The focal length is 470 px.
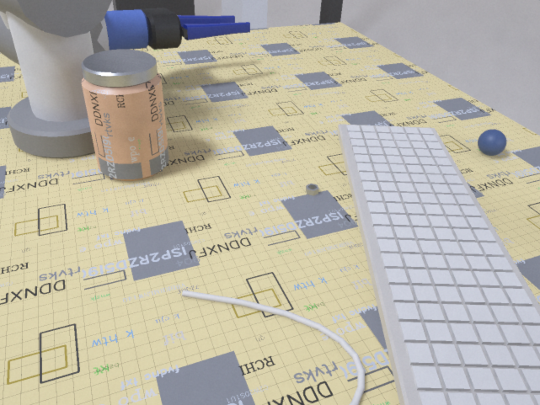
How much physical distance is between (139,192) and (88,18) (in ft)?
0.629

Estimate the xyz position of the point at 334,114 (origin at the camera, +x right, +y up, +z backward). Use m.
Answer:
(0.092, 0.126, -0.679)

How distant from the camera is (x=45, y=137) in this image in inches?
21.07

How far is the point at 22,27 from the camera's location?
1.616 ft

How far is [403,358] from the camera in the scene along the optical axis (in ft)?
1.100

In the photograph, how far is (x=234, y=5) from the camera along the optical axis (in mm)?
2055

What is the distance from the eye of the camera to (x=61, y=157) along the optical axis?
0.551m

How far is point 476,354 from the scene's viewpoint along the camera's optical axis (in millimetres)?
337

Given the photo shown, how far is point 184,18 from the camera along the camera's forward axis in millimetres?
725

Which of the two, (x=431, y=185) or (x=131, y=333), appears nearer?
(x=131, y=333)

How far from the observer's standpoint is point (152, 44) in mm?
661

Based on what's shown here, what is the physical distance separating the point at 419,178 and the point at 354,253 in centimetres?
13.6

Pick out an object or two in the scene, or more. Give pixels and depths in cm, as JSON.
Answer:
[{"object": "keyboard", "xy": [457, 304], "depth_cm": 37.8}, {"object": "jar", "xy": [125, 113], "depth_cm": 47.1}, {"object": "ball", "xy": [492, 142], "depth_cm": 57.9}]

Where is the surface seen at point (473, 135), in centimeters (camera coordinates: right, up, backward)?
(27.8, 9.2, -64.5)

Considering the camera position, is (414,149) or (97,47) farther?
(97,47)

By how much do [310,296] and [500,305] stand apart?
151mm

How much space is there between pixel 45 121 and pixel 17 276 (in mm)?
223
